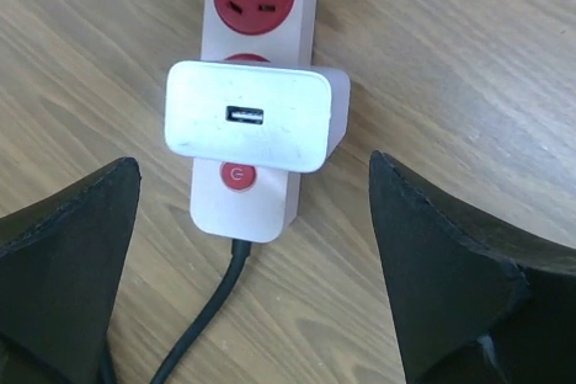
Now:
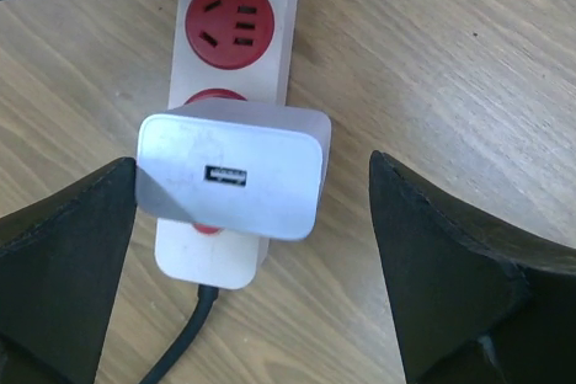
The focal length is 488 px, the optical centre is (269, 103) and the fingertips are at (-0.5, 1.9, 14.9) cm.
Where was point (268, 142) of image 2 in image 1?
[282, 82]
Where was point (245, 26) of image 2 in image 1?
out of view
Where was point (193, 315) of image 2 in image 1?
[228, 272]
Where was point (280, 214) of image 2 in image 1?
[295, 149]
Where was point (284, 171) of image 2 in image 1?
[298, 108]
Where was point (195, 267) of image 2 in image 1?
[227, 222]
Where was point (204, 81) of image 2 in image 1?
[232, 47]
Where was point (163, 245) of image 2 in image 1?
[197, 203]
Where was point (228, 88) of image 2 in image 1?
[253, 52]
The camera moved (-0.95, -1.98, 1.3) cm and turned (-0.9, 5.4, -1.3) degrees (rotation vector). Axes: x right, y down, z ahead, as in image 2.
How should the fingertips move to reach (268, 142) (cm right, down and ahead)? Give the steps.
Same point in image 1: (282, 82)
Lens distortion: small
Corrected for the turn = (282, 82) rotated by (0.9, -5.4, 1.3) degrees = (237, 74)
Disparity in y = 74 − 142 = -68 px
Pixels from centre = 74 − 103 = -29 px
Depth = (focal length × move down − pixels from centre × move ahead) ÷ disparity = (488 × (-1.98) − (-29) × 1.3) ÷ (-68) = (-966.24 − (-37.7)) ÷ (-68) = -928.54 ÷ (-68) = 13.7 cm
Right of the camera = (x − centre x) × depth ÷ focal length = (268 − 269) × 13.7 ÷ 488 = 0.0 cm
Down from the camera = (y − centre y) × depth ÷ focal length = (142 − 103) × 13.7 ÷ 488 = 1.1 cm
From the fingertips = (right, down, depth) − fingertips = (0.0, 1.1, 13.7) − (-0.5, 1.9, 14.9) = (0.5, -0.8, -1.2) cm
Between the fingers? maybe
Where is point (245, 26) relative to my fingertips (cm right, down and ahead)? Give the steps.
Same point in image 1: out of view, so can't triangulate
Estimated depth ≈ 19.5 cm
Right of the camera = (x − centre x) × depth ÷ focal length = (245 − 269) × 19.5 ÷ 488 = -1.0 cm
Down from the camera = (y − centre y) × depth ÷ focal length = (26 − 103) × 19.5 ÷ 488 = -3.1 cm
From the fingertips = (right, down, depth) − fingertips = (-1.0, -3.1, 19.5) − (-0.5, 1.9, 14.9) = (-0.5, -5.0, 4.6) cm
Between the fingers? no
